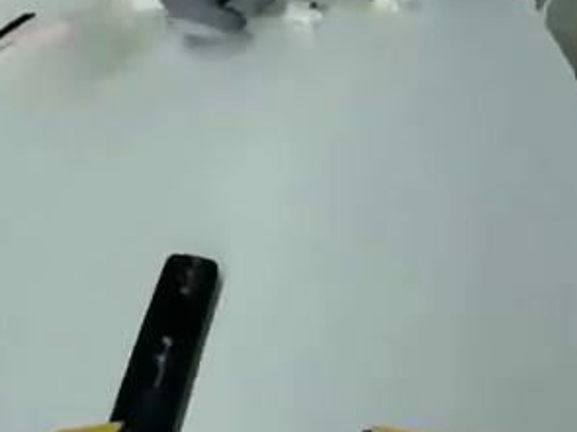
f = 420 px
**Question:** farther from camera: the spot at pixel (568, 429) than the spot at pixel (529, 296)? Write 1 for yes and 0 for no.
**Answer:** 0

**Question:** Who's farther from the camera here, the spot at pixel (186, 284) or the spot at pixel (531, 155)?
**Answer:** spot at pixel (531, 155)

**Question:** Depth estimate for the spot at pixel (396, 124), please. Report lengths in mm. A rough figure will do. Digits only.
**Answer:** 353

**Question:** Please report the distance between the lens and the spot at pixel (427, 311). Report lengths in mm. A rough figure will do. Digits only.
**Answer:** 248

